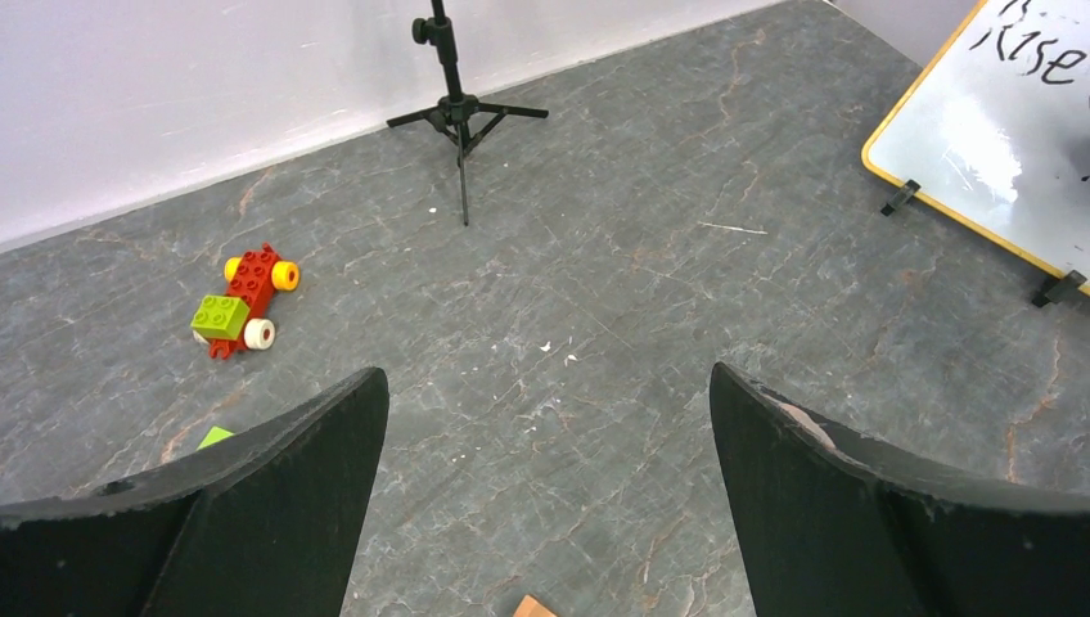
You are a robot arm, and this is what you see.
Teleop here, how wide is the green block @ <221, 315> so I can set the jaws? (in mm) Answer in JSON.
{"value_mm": 38}

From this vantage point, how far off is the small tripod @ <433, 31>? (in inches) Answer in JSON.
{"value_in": 19.6}

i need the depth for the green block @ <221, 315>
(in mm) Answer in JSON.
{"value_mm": 460}

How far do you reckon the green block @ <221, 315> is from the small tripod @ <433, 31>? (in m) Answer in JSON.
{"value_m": 0.308}

